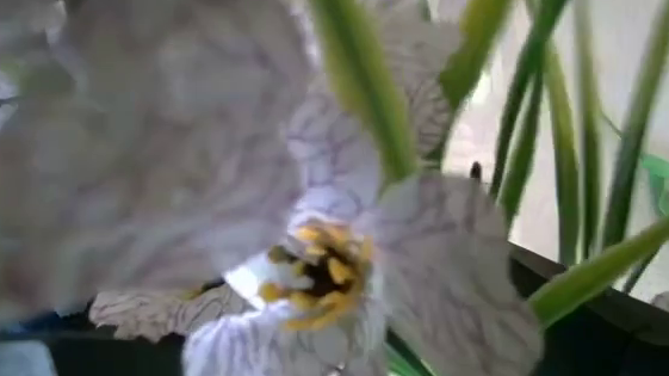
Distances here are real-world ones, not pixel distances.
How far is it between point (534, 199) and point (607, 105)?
0.564 ft

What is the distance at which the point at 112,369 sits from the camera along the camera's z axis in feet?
0.13

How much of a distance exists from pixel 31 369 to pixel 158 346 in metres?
0.02

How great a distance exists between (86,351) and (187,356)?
2.1 centimetres

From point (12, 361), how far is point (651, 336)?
0.257 feet

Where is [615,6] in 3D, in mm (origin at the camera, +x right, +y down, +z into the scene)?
(410, -264, 546)

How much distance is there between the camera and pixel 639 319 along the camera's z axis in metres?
0.06

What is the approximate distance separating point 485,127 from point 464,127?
25 mm

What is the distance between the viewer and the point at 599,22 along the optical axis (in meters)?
0.53

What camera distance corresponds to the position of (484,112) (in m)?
0.47

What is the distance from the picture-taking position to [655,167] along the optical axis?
0.39 m

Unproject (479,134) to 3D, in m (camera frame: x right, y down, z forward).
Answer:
(0.172, -0.063, 0.449)

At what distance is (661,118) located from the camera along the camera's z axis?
0.42 metres

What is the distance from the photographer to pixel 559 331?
0.07 m

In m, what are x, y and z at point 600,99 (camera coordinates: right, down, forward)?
(0.321, -0.106, 0.453)

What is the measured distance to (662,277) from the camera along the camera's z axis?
1.077 ft

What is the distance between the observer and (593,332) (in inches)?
2.46

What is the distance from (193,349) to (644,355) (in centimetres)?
6.5
